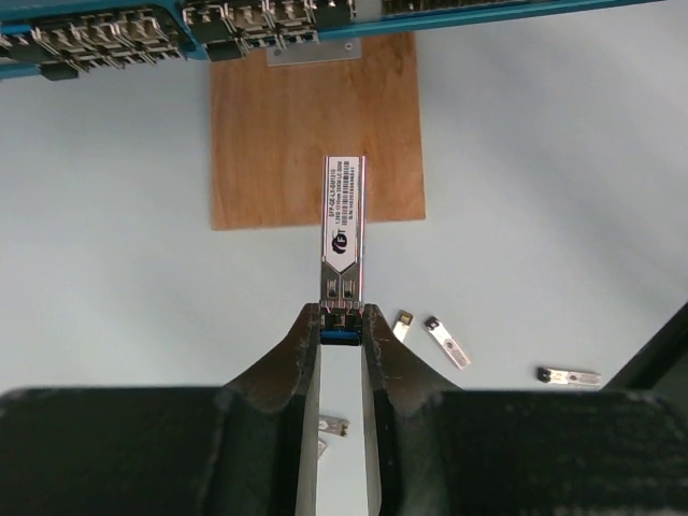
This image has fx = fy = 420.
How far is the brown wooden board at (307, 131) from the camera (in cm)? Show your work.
True size ≈ 21.9 cm
Edge pixels: (212, 137), (419, 126)
Size in the image = √((419 − 212)² + (137 − 126)²) = 207 px
Distance = focal length × true size / size in the image = 420 × 21.9 / 207 = 44.4 cm
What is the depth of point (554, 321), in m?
0.43
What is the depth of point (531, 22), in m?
0.44
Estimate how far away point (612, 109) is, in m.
0.43
